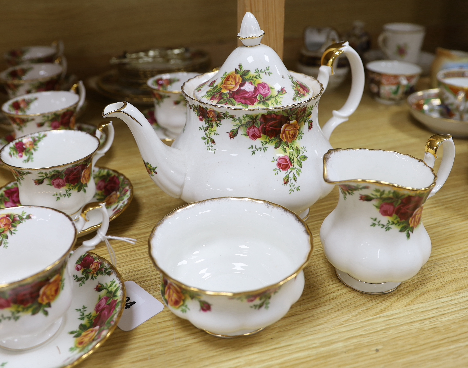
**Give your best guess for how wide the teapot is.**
Roughly 20.5 centimeters.

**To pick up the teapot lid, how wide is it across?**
Roughly 9.9 centimeters.

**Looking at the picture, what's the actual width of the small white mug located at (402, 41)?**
Roughly 6.8 centimeters.

